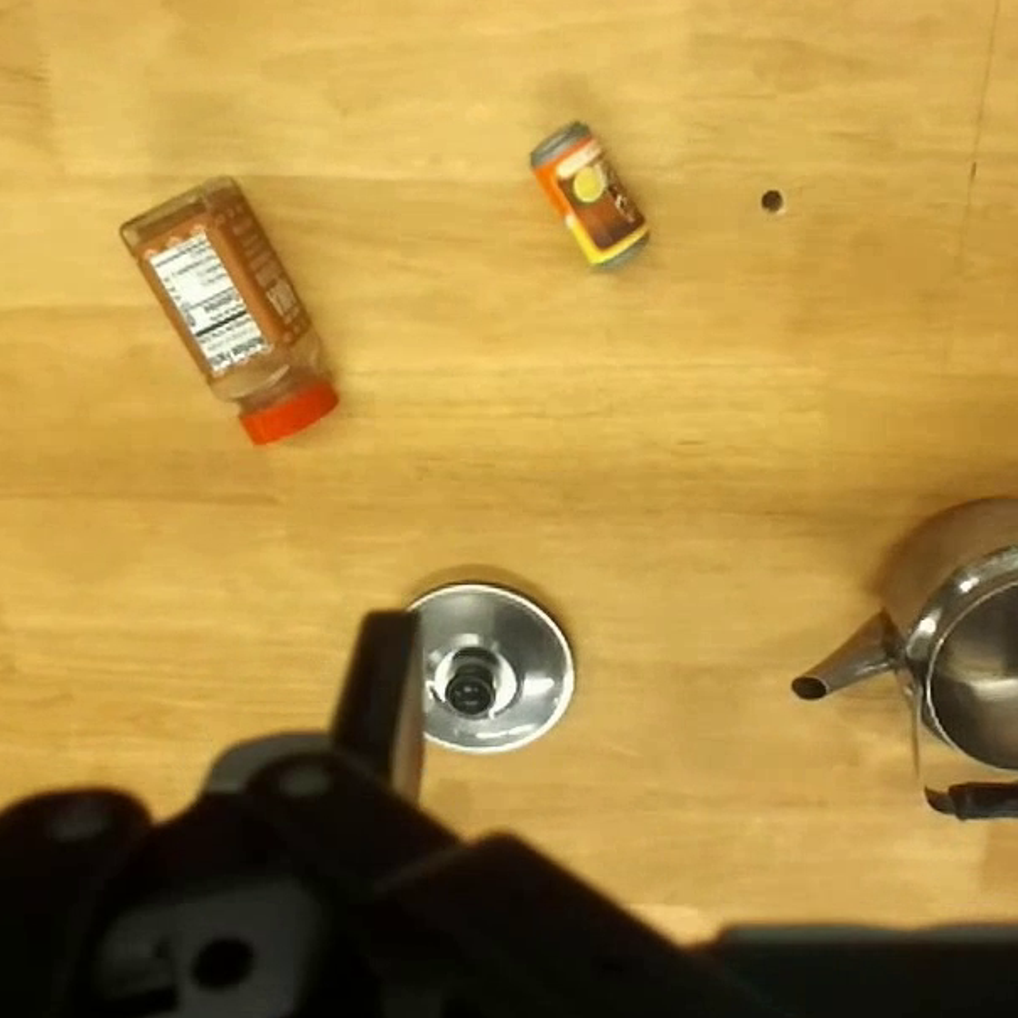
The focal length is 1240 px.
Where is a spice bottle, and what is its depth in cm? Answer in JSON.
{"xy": [223, 300], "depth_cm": 50.8}
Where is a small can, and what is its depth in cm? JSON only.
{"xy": [589, 194], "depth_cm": 49.3}
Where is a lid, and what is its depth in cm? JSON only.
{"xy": [514, 686], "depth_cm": 60.4}
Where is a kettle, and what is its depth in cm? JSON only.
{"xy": [983, 541], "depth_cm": 52.4}
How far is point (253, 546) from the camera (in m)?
0.604
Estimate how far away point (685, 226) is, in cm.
52.4
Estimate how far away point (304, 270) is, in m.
0.544
